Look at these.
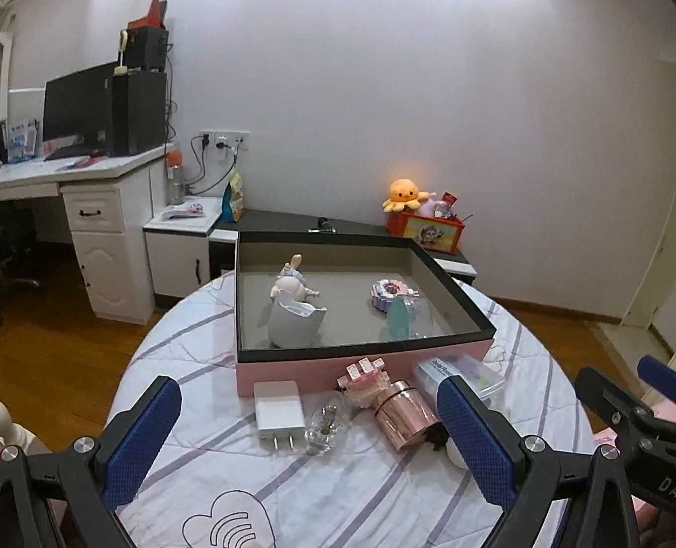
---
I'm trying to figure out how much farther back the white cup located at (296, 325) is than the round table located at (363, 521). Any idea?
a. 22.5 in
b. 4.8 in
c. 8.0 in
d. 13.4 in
b. 4.8 in

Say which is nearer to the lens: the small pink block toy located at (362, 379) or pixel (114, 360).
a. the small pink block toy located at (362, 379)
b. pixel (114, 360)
a. the small pink block toy located at (362, 379)

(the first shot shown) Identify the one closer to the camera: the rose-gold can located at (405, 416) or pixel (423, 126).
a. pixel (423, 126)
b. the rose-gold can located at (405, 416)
b. the rose-gold can located at (405, 416)

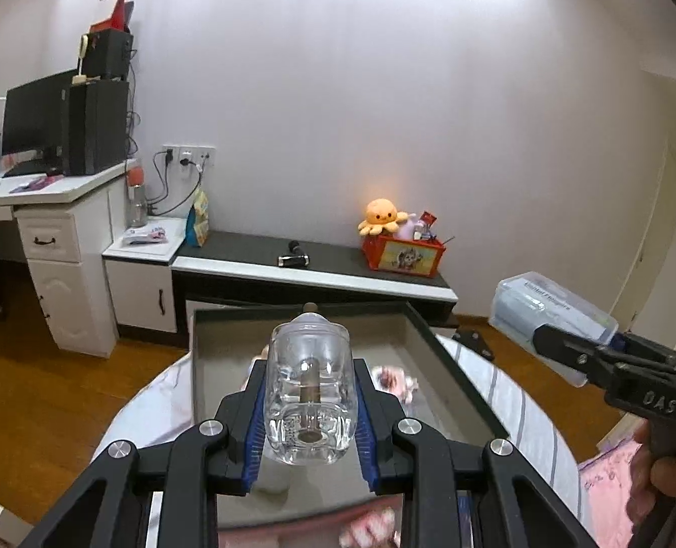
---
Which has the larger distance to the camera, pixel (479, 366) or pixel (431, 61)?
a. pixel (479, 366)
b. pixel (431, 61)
b. pixel (431, 61)

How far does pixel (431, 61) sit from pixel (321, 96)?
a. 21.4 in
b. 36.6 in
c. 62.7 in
a. 21.4 in

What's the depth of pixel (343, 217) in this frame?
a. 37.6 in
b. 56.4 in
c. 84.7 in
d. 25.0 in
b. 56.4 in

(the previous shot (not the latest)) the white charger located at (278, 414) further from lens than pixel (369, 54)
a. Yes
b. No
b. No

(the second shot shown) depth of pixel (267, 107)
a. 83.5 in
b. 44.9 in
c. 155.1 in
b. 44.9 in

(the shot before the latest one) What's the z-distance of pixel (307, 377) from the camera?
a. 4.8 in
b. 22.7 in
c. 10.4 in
c. 10.4 in

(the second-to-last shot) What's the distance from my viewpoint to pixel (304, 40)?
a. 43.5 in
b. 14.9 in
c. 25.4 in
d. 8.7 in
a. 43.5 in

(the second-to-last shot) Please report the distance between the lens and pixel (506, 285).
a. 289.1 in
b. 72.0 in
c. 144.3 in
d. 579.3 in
b. 72.0 in

